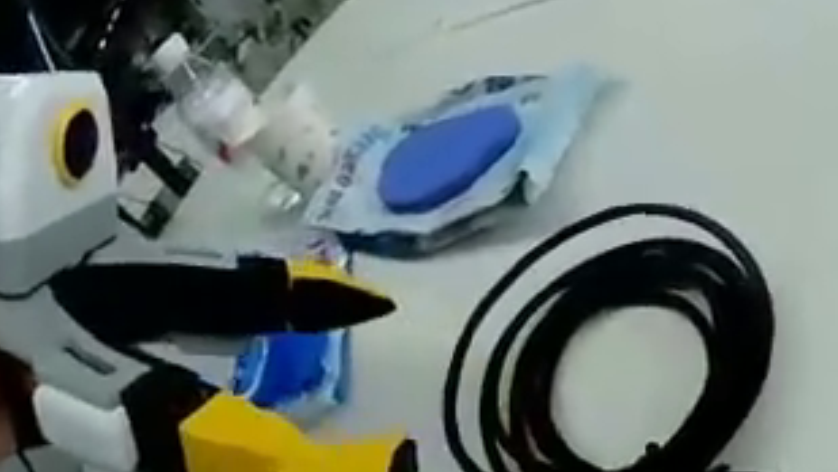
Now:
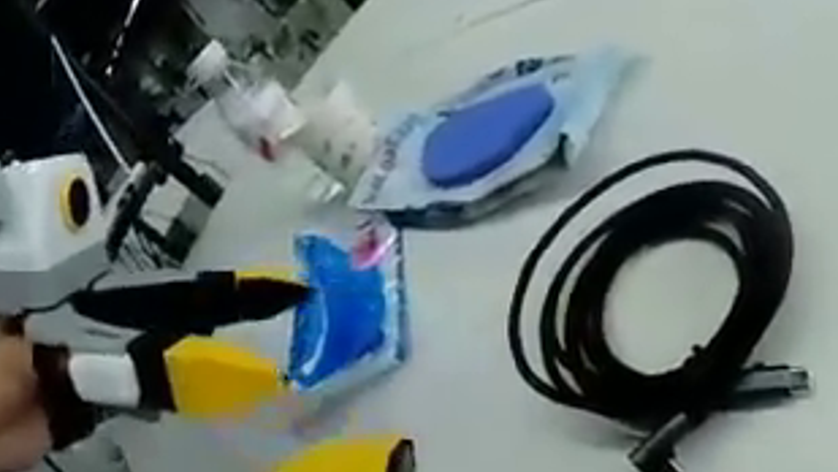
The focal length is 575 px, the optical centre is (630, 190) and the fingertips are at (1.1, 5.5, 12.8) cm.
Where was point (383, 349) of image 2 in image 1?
[322, 387]
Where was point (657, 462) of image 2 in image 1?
out of view
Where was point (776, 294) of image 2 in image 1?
[749, 392]
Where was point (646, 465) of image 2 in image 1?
out of view
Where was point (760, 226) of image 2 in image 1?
[735, 297]
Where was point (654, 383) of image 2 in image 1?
out of view
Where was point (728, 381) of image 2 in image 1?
out of view
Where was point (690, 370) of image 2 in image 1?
[644, 471]
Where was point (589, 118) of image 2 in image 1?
[556, 148]
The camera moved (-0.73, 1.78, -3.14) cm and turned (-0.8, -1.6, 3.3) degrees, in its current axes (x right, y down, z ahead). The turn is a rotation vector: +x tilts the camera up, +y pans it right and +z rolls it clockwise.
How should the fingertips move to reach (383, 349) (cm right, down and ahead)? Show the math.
In image 1: (322, 387)
Lens distortion: too large to triangulate
Depth ≈ 28.0 cm
Right of the camera ≈ -13.2 cm
Down from the camera ≈ 8.5 cm
From the fingertips = (right, down, depth) − fingertips = (-13.2, 8.5, 28.0) − (1.1, 5.5, 12.8) = (-14.3, 3.0, 15.2) cm
If I closed now, would that point be between the fingertips? no
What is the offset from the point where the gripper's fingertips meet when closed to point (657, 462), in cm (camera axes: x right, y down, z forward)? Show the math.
In image 1: out of view, so can't triangulate
Depth ≈ 16.5 cm
Right of the camera ≈ 0.9 cm
Down from the camera ≈ 8.5 cm
From the fingertips = (right, down, depth) − fingertips = (0.9, 8.5, 16.5) − (1.1, 5.5, 12.8) = (-0.2, 3.0, 3.7) cm
If I closed now, would that point be between the fingertips? no
